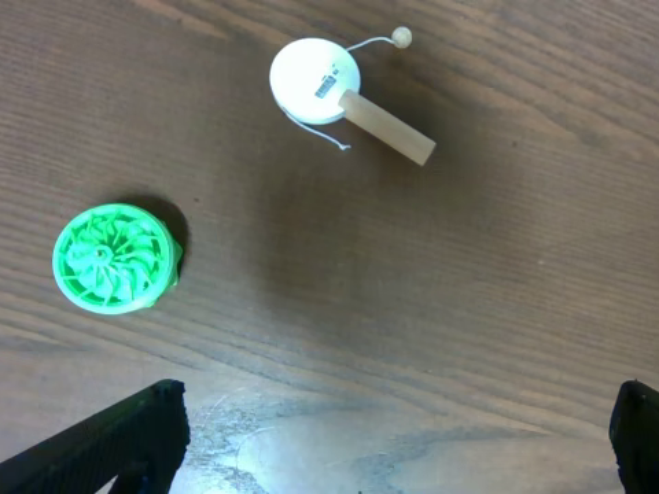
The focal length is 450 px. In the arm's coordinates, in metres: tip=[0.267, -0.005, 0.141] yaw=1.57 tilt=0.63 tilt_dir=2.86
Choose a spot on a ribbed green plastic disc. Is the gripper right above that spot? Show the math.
Ribbed green plastic disc: pixel (117, 249)
Going straight down, the gripper lands at: (335, 350)
Error right in the image ≈ -0.105 m
Error up in the image ≈ 0.048 m
Image right, in the arm's axes = (cos(yaw), sin(yaw)) = (cos(1.57), sin(1.57)) = (0.001, 1.000)
Image up, in the arm's axes = (-sin(yaw), cos(yaw)) = (-1.000, 0.001)
Move = error right × image right + error up × image up = -0.105 × (0.001, 1.000) + 0.048 × (-1.000, 0.001) = (-0.048, -0.105) m
Goal = tip + move = (0.267, -0.005) + (-0.048, -0.105) = (0.219, -0.110) m
Distance to move = √((-0.048)² + (-0.105)²) = 0.115 m
Lined up (within 0.02 m)? 0.115 ≥ 0.02, so no
